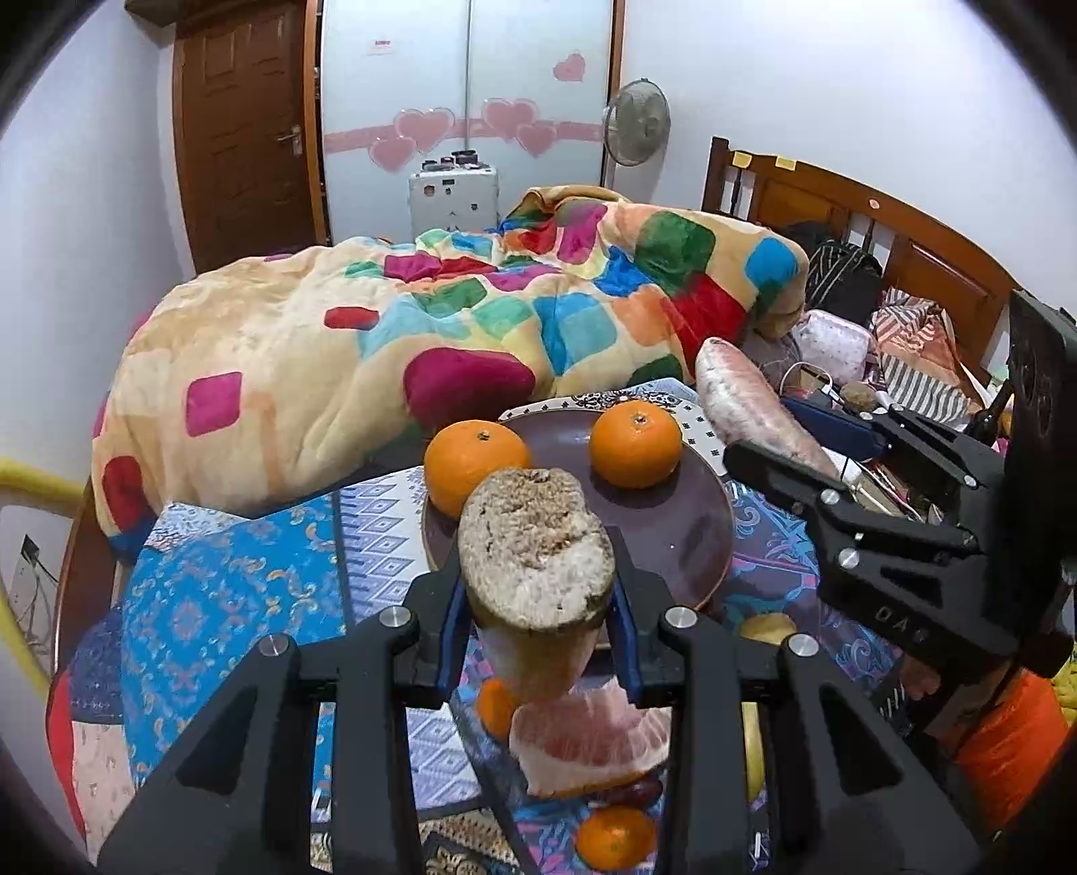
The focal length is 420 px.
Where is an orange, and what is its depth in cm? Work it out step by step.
Position in the image: (469, 451)
Edge pixels: (428, 490), (510, 429)
Apparent span = sqrt((510 - 428)^2 + (490 - 429)^2) = 102 px
Physical span ≈ 6.1 cm
Distance from the camera = focal length * physical span / apparent span = 420 * 6.1 / 102 = 25.1 cm
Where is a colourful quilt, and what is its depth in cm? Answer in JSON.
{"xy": [267, 375], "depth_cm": 42.9}
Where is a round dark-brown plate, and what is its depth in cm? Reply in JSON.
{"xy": [674, 527], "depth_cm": 25.4}
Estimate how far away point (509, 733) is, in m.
0.146
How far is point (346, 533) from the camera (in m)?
0.253
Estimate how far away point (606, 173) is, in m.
1.737
